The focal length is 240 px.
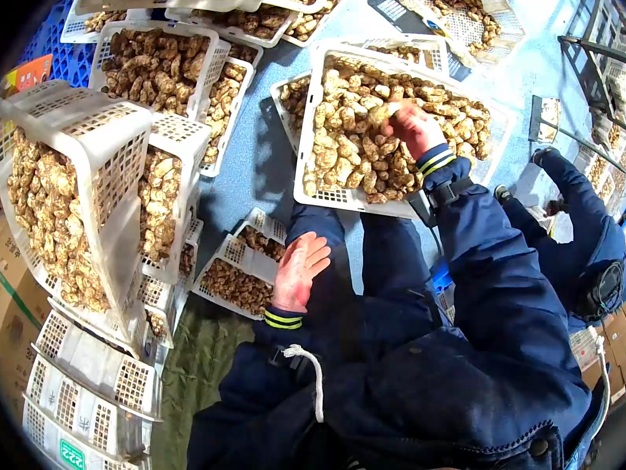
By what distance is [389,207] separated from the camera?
0.56 m

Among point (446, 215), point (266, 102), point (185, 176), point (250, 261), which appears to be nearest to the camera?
point (185, 176)

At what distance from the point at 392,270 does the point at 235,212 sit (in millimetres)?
840

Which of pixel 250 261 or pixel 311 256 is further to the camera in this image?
pixel 250 261

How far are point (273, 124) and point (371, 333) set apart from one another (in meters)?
0.82

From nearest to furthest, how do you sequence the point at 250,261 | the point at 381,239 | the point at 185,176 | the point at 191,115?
1. the point at 185,176
2. the point at 191,115
3. the point at 381,239
4. the point at 250,261

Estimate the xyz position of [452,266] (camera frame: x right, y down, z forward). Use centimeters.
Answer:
(22.6, 5.2, 34.2)

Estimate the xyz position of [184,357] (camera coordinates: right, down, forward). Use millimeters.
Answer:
(-738, 679, 1082)

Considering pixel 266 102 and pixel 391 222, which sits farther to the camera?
pixel 266 102

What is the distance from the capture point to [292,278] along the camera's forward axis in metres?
0.38

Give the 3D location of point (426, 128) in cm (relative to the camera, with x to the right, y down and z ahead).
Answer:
(18.5, -17.8, 33.8)

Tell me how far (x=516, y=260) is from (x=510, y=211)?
994 mm

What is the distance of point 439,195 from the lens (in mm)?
353

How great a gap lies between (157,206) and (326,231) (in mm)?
436

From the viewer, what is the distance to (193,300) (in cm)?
132.3

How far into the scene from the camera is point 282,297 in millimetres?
373

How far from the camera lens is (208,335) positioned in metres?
1.30

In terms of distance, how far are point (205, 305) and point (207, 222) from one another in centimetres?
58.5

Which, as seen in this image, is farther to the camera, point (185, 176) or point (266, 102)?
point (266, 102)

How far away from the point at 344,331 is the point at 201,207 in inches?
40.38

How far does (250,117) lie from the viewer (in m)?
0.84

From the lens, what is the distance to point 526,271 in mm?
227

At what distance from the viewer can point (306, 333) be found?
0.38m
